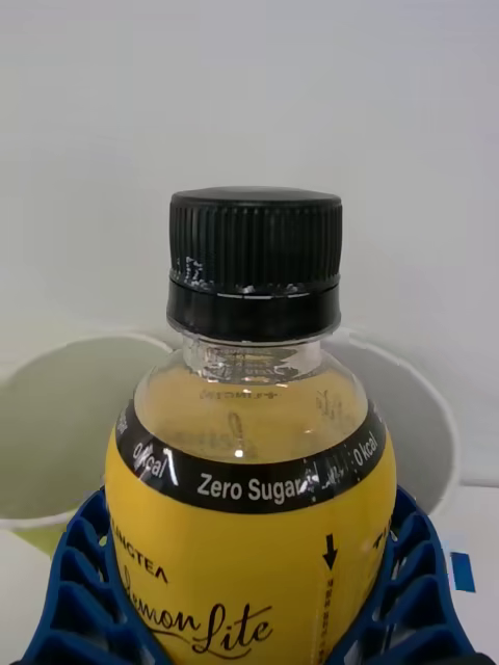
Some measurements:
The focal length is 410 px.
[request] Between the surface at (465, 506) and the surface at (36, 86), what's the distance?
[reply] 59.0 cm
[request] What's the distance between the surface at (156, 253) and the surface at (24, 103)?
[reply] approx 14.2 cm
[request] How far from the camera would you say the surface at (24, 103) is?
[reply] Close to 28.9 cm.
[request] Measure the surface at (413, 233) to the surface at (32, 230), straight line.
[reply] Close to 32.0 cm.
[request] depth from camera for the surface at (36, 86)
[reply] Looks like 28.0 cm.
[request] What depth does the camera see the surface at (477, 127) at?
[reply] It's about 25.3 cm away.
[request] distance camera the surface at (465, 506)
[reply] Estimated at 48.1 cm.
